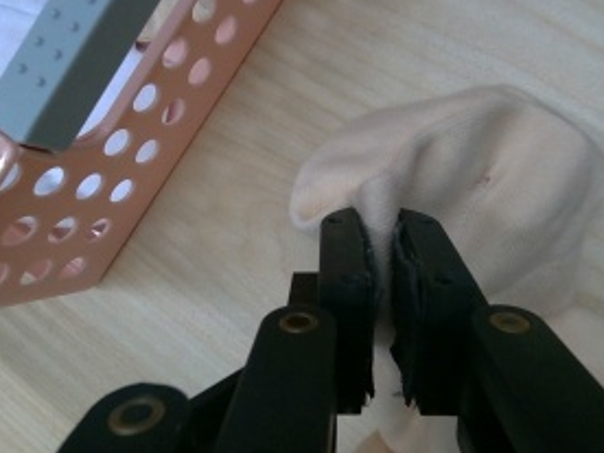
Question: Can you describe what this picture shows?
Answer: My black gripper is pinching a cream-coloured cloth over a light wood-grain surface, with part of a pinkish-brown perforated basket with a grey piece on it at the upper left.

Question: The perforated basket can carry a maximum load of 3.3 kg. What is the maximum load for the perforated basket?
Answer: 3.3 kg.

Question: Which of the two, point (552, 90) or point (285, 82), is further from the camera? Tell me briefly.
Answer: Point (285, 82) is deeper.

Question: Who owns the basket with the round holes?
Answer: I can't tell from the photo who owns it.

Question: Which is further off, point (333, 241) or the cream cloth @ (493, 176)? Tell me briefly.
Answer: The farther one is the cream cloth @ (493, 176).

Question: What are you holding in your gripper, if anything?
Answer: A cream-coloured cloth.

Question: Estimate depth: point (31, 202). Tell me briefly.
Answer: Estimated at 4.8 inches.

